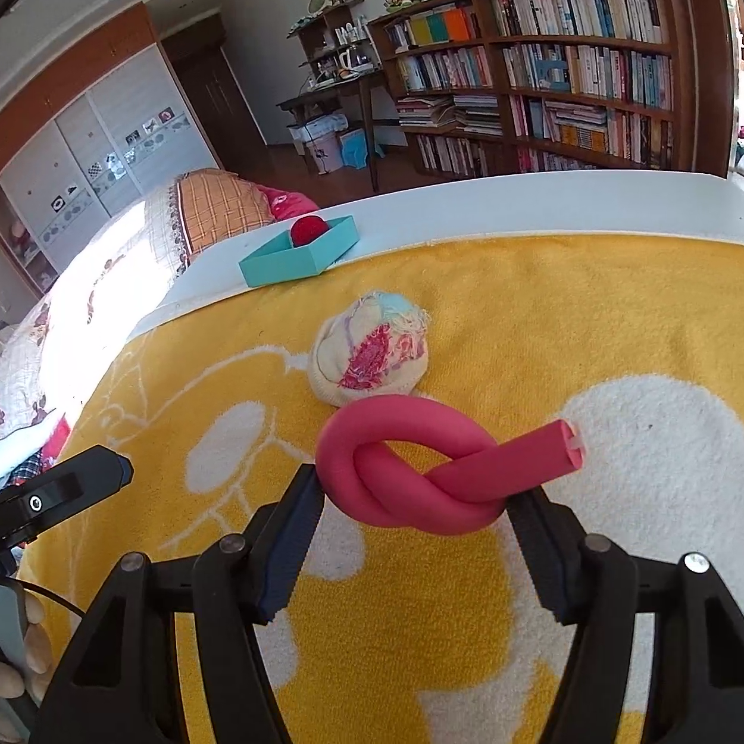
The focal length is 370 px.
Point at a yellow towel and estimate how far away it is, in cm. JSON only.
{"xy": [726, 387], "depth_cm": 13.9}
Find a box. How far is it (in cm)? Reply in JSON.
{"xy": [277, 261], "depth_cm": 29.0}
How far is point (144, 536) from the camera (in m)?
0.176
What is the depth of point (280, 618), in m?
0.131
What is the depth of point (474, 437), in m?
0.108
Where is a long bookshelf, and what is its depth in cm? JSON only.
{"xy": [677, 146], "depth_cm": 80.9}
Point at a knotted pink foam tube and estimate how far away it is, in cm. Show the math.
Position in the image: (458, 497)
Edges: (438, 534), (454, 409)
Span in the image = sqrt((454 - 438)**2 + (534 - 409)**2) = 126 px
True span ~ 3.8 cm
Depth = focal length * true span / span in the image = 370 * 3.8 / 126 = 11.2 cm
